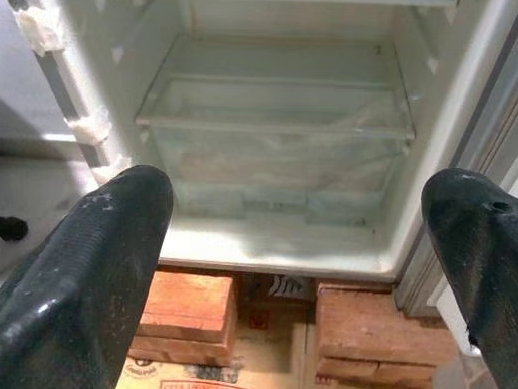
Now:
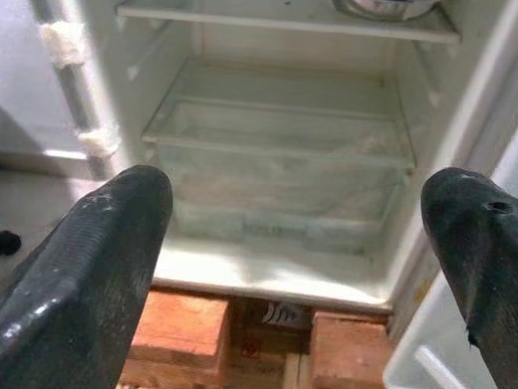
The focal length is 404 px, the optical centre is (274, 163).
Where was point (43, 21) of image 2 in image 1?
[18, 7]
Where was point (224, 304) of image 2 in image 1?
[228, 280]
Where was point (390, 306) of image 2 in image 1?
[392, 275]
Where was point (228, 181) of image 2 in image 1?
[225, 159]
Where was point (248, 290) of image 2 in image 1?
[251, 266]
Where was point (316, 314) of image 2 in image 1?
[320, 285]
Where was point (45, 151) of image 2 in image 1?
[43, 135]
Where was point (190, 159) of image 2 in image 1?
[185, 139]
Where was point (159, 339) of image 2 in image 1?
[167, 316]
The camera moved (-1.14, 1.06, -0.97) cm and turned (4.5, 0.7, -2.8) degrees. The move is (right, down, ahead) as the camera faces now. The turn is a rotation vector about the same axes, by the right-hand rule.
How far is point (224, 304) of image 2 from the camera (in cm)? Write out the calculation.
Match in image 1: (228, 280)
Lens distortion: small
With the camera's turn undone = (228, 280) rotated by (-4.5, -0.7, 2.8) degrees = (215, 313)
Parallax in x = 215 − 224 = -9 px, too small to triangulate
Depth ≈ 67.7 cm
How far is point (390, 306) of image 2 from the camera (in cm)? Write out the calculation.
Match in image 1: (392, 275)
Lens distortion: small
With the camera's turn undone = (392, 275) rotated by (-4.5, -0.7, 2.8) degrees = (383, 315)
Parallax in y = 315 − 306 = 9 px, too small to triangulate
Depth ≈ 62.5 cm
